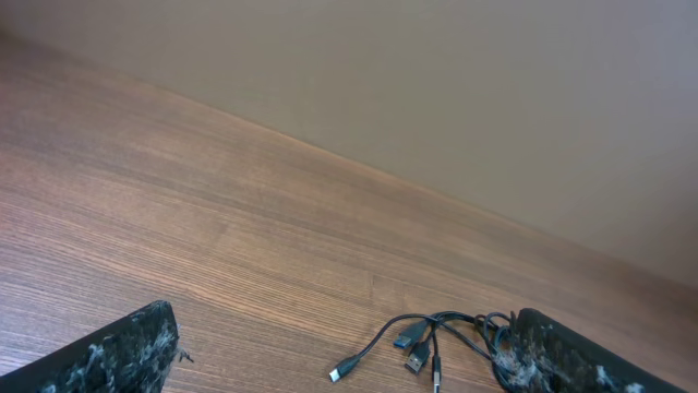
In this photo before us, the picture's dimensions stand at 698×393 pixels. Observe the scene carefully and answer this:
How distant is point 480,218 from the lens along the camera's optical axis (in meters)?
0.624

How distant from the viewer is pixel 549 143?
592 millimetres

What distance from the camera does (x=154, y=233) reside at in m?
0.319

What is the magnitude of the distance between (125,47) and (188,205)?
35.8cm

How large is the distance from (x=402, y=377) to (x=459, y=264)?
0.214m

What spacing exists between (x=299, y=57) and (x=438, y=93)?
0.226 meters

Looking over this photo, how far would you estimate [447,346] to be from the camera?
0.341 metres

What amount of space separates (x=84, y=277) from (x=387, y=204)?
0.379 m

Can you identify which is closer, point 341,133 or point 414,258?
point 414,258

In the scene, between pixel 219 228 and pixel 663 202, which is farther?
pixel 663 202

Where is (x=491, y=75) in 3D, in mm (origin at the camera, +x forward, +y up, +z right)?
(543, 188, 219)

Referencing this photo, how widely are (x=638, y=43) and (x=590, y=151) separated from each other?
170mm

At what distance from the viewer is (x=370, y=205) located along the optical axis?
513 millimetres

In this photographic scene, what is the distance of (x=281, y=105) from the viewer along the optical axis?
58.6 centimetres

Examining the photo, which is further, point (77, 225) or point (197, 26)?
point (197, 26)

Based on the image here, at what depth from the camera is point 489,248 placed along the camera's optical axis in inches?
21.33

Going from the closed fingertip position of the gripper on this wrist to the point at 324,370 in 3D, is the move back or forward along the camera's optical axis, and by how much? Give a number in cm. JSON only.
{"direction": "forward", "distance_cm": 17.6}

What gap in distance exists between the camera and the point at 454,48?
52.6cm

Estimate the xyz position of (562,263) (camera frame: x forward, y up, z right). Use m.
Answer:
(0.598, -0.112, 0.362)

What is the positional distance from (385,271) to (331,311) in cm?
9.9

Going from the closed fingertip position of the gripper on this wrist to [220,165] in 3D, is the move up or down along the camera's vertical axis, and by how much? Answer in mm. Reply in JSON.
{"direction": "up", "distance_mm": 75}

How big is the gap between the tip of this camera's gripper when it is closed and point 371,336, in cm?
24.0

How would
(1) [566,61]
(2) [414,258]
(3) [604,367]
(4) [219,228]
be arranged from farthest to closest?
1. (1) [566,61]
2. (2) [414,258]
3. (4) [219,228]
4. (3) [604,367]

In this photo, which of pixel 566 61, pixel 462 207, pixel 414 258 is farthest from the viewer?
pixel 462 207

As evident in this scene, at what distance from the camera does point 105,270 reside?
27.1 centimetres

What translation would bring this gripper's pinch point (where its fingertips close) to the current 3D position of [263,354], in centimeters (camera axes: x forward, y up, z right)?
(16.9, -8.3, -6.4)

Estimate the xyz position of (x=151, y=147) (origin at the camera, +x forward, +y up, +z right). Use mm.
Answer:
(426, 60, -241)
